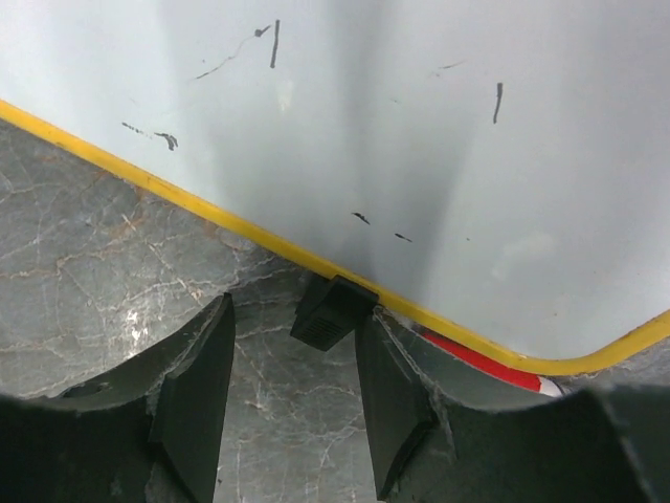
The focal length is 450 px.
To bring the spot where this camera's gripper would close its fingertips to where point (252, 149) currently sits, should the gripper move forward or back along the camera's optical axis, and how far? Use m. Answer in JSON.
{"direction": "back", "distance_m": 0.032}

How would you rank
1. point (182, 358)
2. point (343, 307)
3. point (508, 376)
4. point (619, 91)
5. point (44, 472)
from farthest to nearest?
point (508, 376)
point (343, 307)
point (619, 91)
point (182, 358)
point (44, 472)

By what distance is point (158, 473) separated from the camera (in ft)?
0.21

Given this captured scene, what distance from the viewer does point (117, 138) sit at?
4.65 inches

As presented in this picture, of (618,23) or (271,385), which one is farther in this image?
(271,385)

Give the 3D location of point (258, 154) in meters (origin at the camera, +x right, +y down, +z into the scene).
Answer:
(-0.020, -0.025, 0.117)

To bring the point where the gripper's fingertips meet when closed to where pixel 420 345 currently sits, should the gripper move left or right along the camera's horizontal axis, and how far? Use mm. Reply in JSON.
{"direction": "right", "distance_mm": 32}

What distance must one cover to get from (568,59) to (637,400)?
9.1cm

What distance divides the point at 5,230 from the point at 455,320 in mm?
153

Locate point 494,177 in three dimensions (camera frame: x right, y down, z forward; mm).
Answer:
(39, -18, 115)

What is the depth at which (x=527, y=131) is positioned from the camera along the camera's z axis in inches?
4.32

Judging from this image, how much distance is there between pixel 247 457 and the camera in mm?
155

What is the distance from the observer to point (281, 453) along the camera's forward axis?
0.513 ft

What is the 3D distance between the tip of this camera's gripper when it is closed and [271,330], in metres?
0.01

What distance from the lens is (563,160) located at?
113 mm

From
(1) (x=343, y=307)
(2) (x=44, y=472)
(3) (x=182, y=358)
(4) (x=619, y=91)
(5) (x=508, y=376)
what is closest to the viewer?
(2) (x=44, y=472)

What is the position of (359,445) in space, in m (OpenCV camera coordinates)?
(0.008, 0.068, 0.159)

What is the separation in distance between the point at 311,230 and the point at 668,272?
0.10 metres

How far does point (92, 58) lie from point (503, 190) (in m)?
0.11

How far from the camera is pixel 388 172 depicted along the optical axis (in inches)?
4.60

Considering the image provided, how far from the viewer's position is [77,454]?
0.156ft

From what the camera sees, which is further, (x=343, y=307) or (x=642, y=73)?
(x=343, y=307)

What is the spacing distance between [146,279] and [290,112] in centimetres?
7.9

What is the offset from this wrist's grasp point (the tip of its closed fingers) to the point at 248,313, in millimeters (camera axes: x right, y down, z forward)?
(-16, 4, 4)

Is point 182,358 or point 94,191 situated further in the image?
point 94,191

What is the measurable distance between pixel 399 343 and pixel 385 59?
6.3 centimetres

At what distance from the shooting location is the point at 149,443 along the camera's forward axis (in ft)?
0.20
